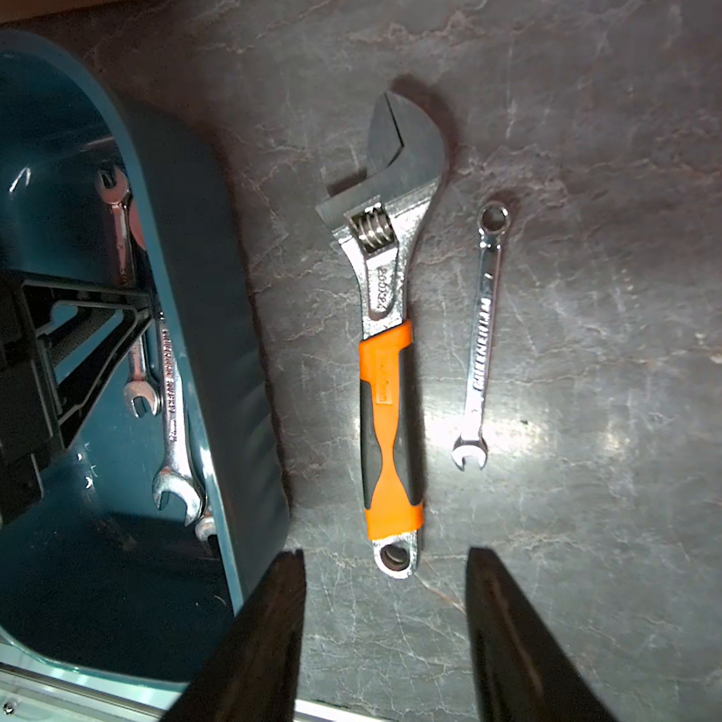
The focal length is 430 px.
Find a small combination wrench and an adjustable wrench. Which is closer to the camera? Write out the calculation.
Small combination wrench: at (469, 450), depth: about 19.5 cm
Adjustable wrench: at (376, 215), depth: about 17.1 cm
Comparison: 17.1 < 19.5
Closer to the camera: adjustable wrench
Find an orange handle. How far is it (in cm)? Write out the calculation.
Pixel: (393, 488)
Endpoints: (383, 332), (395, 534)
Size in the image = sqrt((395 - 383)^2 + (534 - 332)^2) = 202 px
Physical size: about 9.2 cm
Distance from the camera = focal length * physical size / size in the image = 430 * 9.2 / 202 = 19.6 cm
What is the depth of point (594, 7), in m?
0.147
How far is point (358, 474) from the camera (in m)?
0.217
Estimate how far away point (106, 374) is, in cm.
19.1
